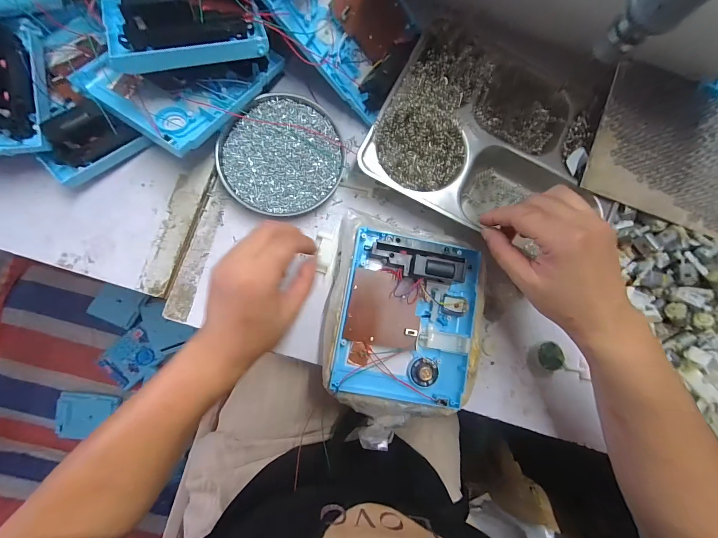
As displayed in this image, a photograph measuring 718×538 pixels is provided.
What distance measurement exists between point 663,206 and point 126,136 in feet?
1.929

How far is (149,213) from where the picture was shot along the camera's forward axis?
0.335m

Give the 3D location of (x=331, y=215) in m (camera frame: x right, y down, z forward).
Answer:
(-0.033, -0.062, 0.363)

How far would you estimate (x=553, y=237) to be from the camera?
0.748ft

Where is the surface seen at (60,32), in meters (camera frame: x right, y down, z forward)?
(-0.314, -0.248, 0.327)

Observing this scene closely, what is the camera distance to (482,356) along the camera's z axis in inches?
14.15

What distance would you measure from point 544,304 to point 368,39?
0.330 meters

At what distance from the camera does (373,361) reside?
314 millimetres

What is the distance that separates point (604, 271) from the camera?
22.3 centimetres

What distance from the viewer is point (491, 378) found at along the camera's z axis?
0.358m

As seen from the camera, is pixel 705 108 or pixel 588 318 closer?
pixel 588 318

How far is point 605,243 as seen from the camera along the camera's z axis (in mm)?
219

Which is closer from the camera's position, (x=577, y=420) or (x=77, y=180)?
(x=77, y=180)

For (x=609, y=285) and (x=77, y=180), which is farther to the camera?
(x=77, y=180)

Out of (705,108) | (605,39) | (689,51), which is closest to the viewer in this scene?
(605,39)

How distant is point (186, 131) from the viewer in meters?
0.310

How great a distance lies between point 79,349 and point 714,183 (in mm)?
1421

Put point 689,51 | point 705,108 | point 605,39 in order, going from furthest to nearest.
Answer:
point 705,108 > point 689,51 > point 605,39

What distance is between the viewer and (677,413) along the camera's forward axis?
0.226 m

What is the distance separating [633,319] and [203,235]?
0.403 m

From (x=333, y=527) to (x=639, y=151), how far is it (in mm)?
470

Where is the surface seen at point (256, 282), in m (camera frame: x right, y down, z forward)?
(-0.079, 0.011, 0.239)

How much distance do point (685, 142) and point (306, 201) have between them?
0.429 meters
